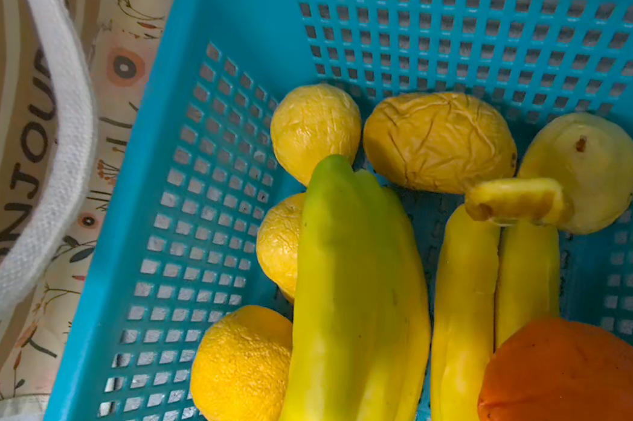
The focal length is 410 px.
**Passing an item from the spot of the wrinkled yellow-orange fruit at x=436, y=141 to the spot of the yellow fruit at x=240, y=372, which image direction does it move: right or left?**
Left.

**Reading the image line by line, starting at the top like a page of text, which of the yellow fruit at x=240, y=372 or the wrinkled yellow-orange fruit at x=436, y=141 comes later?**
The yellow fruit.

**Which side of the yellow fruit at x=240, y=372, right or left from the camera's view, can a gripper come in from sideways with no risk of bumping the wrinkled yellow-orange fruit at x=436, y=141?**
Left.

